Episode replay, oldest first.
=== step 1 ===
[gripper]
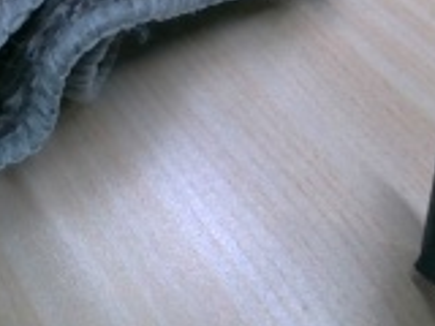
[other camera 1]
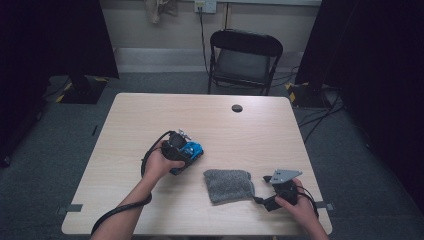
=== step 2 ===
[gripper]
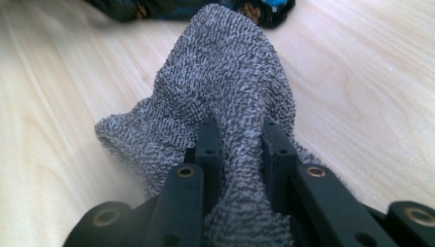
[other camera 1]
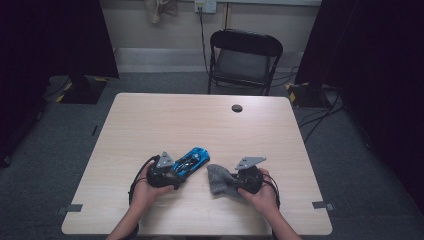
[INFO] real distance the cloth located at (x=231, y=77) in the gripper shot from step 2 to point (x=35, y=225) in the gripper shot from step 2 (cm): 12.7
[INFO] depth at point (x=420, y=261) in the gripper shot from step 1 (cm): 10.8
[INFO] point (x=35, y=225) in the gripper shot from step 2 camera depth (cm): 11.6
